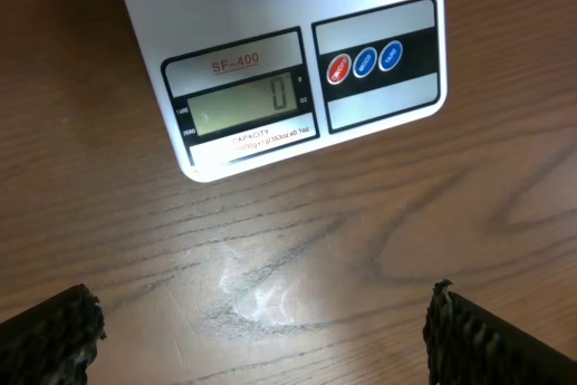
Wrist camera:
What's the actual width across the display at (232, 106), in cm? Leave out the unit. 1.7
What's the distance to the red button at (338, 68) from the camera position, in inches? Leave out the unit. 7.1
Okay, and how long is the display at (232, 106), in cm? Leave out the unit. 5.1
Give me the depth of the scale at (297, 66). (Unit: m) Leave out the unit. 0.176
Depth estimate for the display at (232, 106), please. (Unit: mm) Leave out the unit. 175
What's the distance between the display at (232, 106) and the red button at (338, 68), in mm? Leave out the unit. 57
